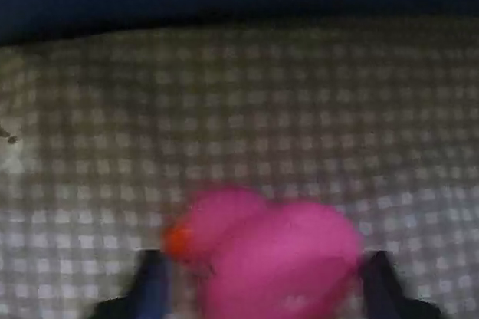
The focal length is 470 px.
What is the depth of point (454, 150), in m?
0.15
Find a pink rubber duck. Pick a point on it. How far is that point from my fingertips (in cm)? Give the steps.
Where the fingertips would meet: at (264, 259), depth ≈ 13.1 cm
Pink rubber duck: at (272, 266), depth ≈ 10.4 cm
Forward = object depth - fingertip depth = 10.4 - 13.1 = -2.7 cm
Right of the fingertips ≈ 0.2 cm
Down from the fingertips ≈ -0.5 cm
Total distance = √(forward² + right² + down²) = √((-2.7)² + 0.2² + (-0.5)²) = 2.8 cm
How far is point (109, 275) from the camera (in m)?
0.13
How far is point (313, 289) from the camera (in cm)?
10.9
